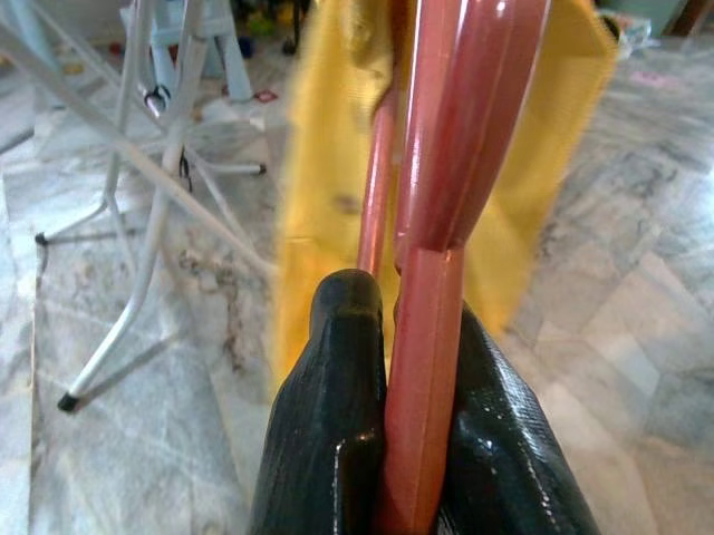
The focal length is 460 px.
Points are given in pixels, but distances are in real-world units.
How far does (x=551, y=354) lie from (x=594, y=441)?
0.594 feet

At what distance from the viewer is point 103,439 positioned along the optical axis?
2.553 ft

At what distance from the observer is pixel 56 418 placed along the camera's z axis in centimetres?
80.0

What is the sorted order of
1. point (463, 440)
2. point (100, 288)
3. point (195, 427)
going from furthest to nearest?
point (100, 288), point (195, 427), point (463, 440)

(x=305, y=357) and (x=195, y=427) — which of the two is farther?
(x=195, y=427)

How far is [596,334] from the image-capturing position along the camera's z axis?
98.4 cm

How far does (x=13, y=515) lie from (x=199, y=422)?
11.35 inches

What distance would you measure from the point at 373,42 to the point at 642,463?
951mm

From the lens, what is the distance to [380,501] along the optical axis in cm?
5.6

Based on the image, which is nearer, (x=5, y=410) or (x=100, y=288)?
(x=5, y=410)

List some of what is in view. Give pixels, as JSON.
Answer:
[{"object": "hanger", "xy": [431, 280]}, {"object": "yellow shirt", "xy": [325, 190]}]

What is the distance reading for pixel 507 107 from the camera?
0.054 m

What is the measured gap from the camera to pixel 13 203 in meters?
1.184

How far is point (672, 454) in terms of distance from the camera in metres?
0.832

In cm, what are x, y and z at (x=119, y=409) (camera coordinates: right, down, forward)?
(-43.9, 25.9, 81.6)

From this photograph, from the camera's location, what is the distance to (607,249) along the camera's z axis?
3.857 feet

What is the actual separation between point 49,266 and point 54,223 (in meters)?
0.162

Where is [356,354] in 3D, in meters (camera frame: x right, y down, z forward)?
(-0.001, 0.013, 0.065)
